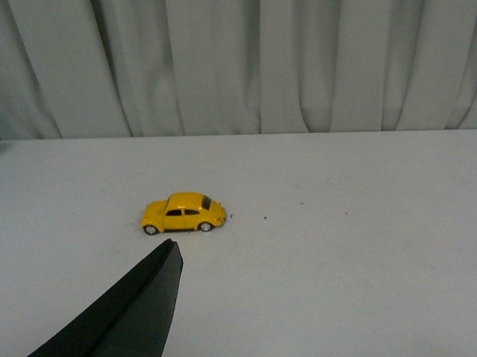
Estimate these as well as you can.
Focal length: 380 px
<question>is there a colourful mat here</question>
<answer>no</answer>
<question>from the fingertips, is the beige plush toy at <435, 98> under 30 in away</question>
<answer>not in view</answer>
